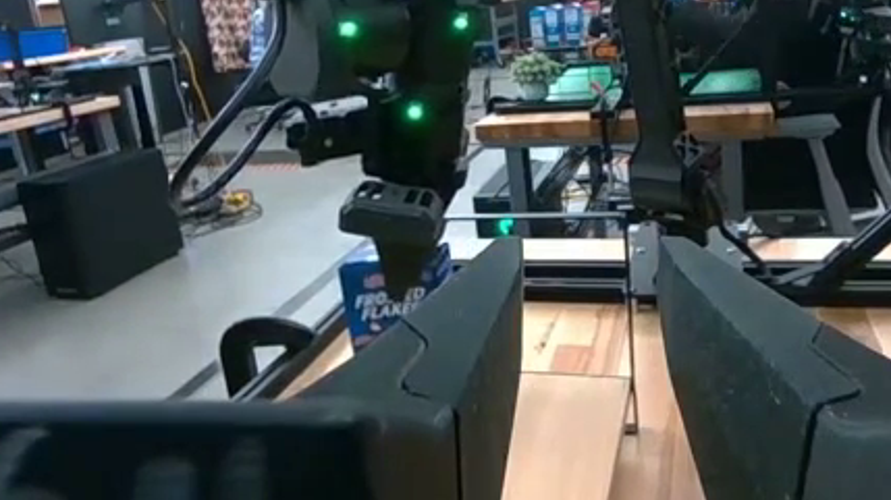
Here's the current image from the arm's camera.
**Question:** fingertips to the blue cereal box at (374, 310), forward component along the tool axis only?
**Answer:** 33.2 centimetres

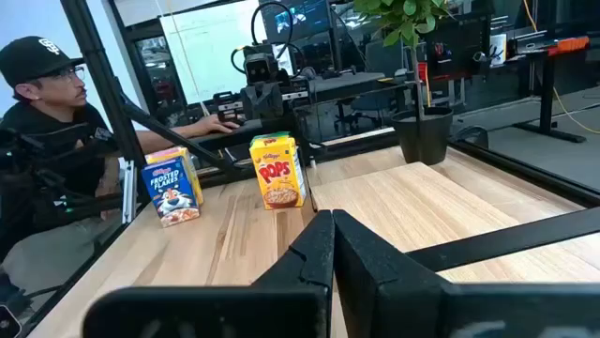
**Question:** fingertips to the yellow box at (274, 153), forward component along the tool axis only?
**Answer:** 40.7 centimetres

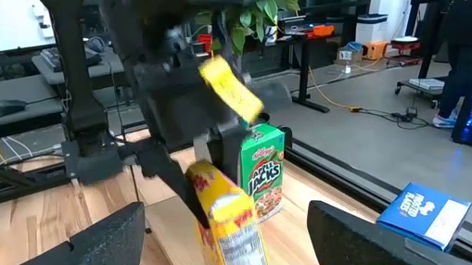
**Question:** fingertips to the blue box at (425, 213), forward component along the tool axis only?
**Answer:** 9.9 centimetres

